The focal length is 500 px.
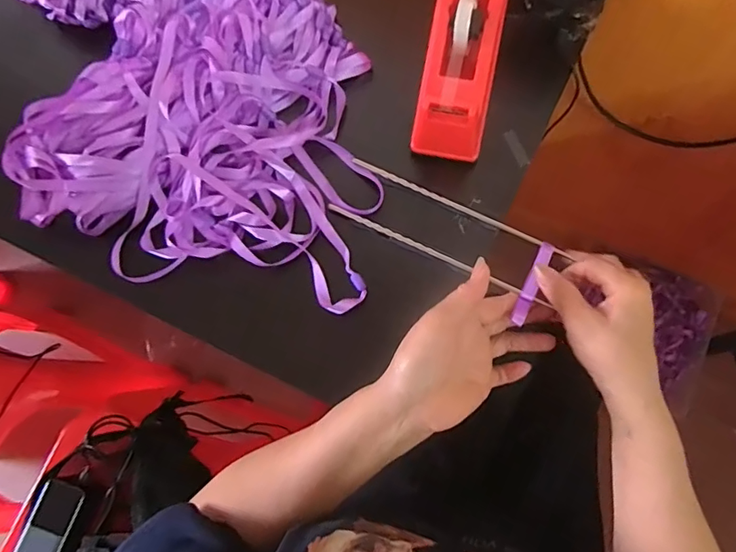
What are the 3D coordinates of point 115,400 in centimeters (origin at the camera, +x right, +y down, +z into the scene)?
(-37.5, 18.7, 77.1)

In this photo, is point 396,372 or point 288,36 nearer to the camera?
point 396,372

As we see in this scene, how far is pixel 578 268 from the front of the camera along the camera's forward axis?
40.1 centimetres

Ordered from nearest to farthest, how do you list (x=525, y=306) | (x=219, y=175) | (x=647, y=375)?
(x=647, y=375), (x=525, y=306), (x=219, y=175)

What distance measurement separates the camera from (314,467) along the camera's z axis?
1.226ft

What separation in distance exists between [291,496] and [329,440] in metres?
0.050

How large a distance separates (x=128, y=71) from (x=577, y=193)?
2.409ft

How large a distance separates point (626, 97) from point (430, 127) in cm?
39.8

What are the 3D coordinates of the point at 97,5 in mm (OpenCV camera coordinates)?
(-260, -261, 514)

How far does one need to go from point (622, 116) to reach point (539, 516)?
54.8 centimetres

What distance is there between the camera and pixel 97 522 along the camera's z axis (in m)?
0.647

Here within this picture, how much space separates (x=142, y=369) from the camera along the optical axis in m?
1.066

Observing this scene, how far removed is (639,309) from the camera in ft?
1.193

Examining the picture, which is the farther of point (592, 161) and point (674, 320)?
point (674, 320)

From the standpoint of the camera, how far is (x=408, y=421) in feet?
1.172

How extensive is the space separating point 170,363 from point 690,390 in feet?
3.811

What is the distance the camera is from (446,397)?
0.362m

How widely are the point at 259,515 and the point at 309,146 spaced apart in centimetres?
32.0

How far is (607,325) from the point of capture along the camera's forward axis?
14.38 inches

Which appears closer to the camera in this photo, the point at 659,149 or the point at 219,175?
the point at 219,175

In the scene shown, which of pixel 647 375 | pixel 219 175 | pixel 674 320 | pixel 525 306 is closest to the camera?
pixel 647 375

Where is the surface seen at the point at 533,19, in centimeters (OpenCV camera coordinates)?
(16.3, -25.1, 48.9)

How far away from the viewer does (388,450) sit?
367mm
